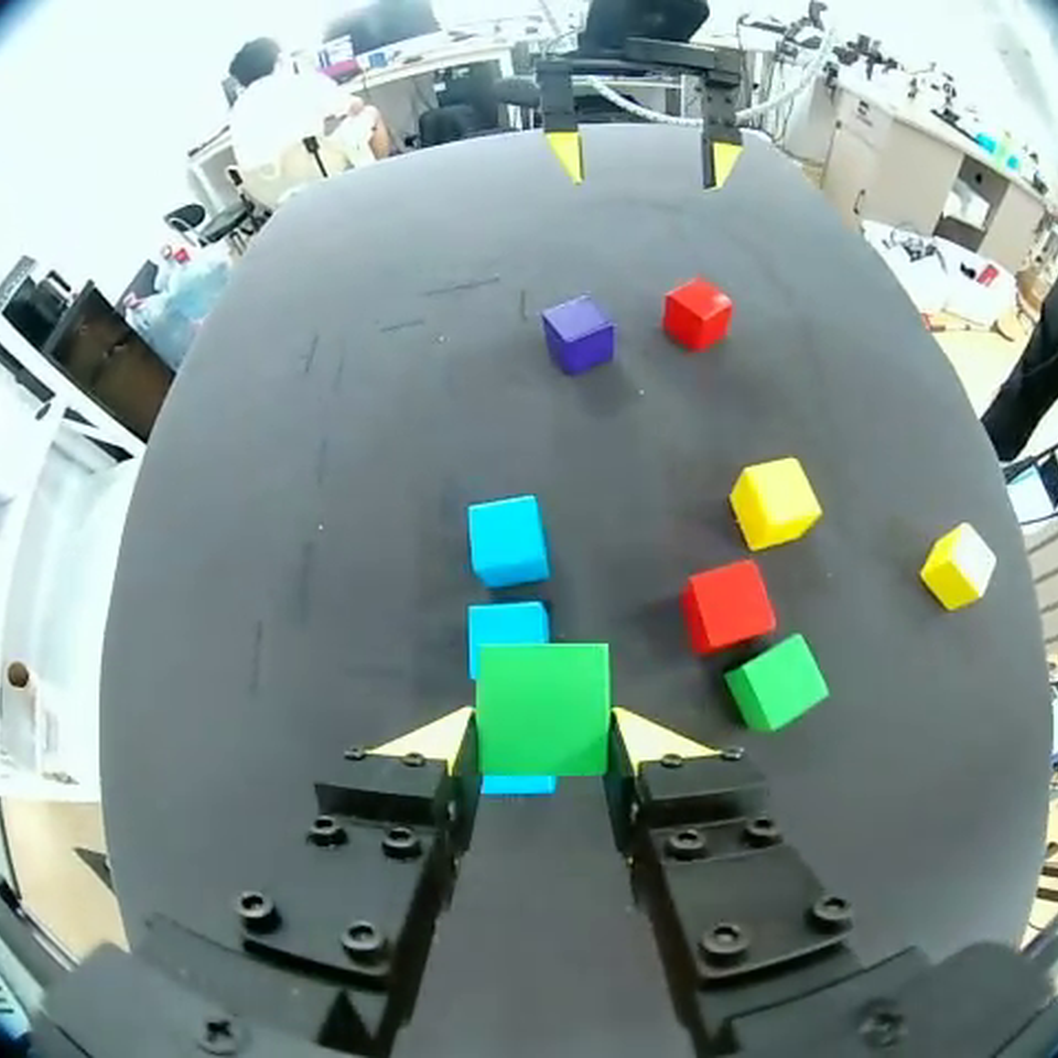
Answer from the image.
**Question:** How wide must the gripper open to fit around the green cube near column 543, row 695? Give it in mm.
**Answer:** 31 millimeters.

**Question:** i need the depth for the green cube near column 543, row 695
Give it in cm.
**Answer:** 10.3 centimeters.

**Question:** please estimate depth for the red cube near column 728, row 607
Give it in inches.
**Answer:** 7.0 inches.

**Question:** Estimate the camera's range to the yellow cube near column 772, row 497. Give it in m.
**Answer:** 0.191 meters.

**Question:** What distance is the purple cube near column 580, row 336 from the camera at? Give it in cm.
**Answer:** 23.8 centimeters.

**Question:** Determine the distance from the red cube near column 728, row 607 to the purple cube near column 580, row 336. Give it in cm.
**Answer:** 16.2 centimeters.

